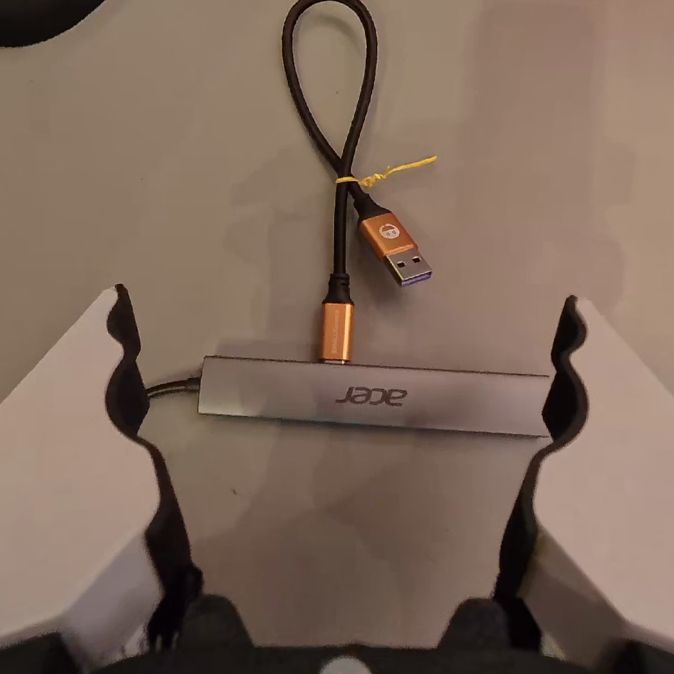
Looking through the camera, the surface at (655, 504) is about 2.9 in away.
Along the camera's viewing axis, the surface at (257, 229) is 8.1 in out.
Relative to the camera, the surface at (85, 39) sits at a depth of 9.1 in.
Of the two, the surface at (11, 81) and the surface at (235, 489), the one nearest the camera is the surface at (235, 489).
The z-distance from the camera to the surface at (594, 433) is 3.3 in.
